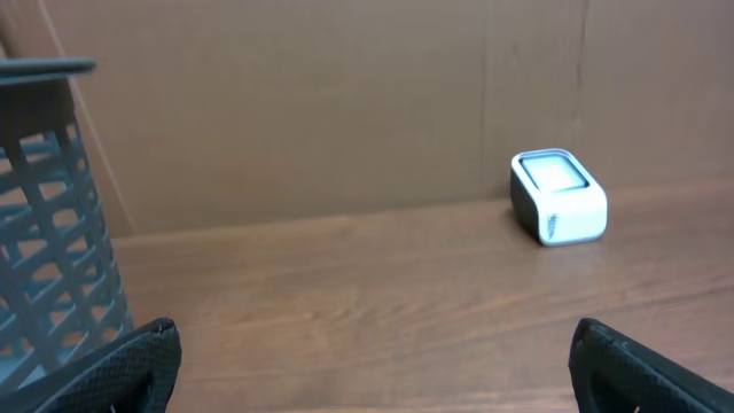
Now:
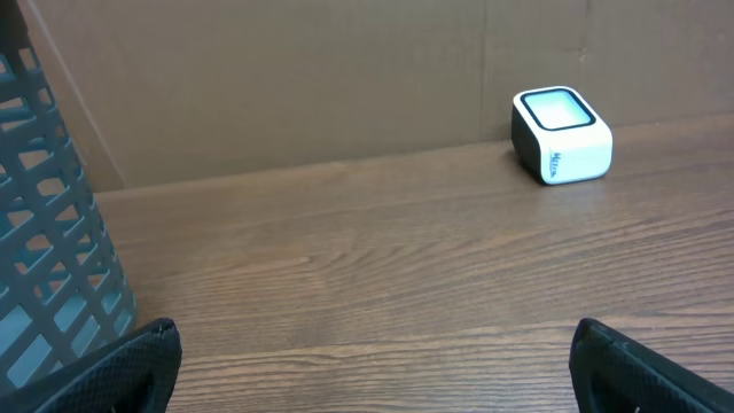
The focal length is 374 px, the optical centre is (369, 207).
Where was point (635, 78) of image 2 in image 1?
[627, 144]
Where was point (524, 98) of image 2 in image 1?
[522, 160]
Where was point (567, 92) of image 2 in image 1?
[562, 156]
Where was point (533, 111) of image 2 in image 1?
[530, 174]
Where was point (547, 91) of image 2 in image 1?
[543, 155]
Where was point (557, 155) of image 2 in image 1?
[555, 217]
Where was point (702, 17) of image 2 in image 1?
[684, 92]
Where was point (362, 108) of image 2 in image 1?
[368, 165]
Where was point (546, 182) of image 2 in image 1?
[544, 243]
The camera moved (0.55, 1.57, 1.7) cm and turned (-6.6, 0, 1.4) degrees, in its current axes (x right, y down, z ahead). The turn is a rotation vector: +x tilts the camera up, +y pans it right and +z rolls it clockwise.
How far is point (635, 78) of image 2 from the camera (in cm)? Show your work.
Same point in image 1: (627, 144)
Lens distortion: small
With the camera's turn undone = (627, 144) rotated by (6.6, 0, -1.4) degrees = (632, 92)
Parallax in y = 92 - 78 = 14 px
Pixels from centre = 92 - 207 = -115 px
Depth = (focal length · move down - pixels from centre · move ahead) / parallax = (374 · 1.57 - (-115) · 1.7) / 14 = (587.18 - (-195.5)) / 14 = 782.68 / 14 = 55.9 cm
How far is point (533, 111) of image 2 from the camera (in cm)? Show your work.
Same point in image 1: (530, 174)
Lens distortion: small
With the camera's turn undone = (530, 174) rotated by (6.6, 0, -1.4) degrees = (531, 126)
Parallax in y = 126 - 111 = 15 px
Pixels from centre = 126 - 207 = -81 px
Depth = (focal length · move down - pixels from centre · move ahead) / parallax = (374 · 1.57 - (-81) · 1.7) / 15 = (587.18 - (-137.7)) / 15 = 724.88 / 15 = 48.3 cm
